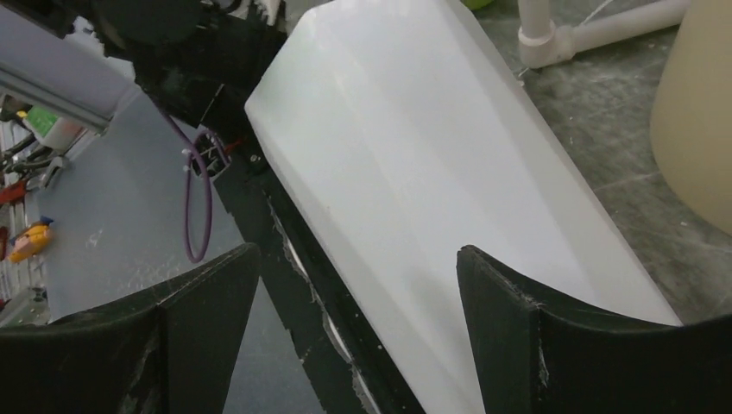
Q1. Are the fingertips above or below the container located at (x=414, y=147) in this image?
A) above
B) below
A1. B

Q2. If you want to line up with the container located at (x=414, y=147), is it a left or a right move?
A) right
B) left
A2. A

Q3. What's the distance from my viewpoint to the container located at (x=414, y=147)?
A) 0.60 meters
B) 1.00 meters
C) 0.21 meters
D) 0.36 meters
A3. C

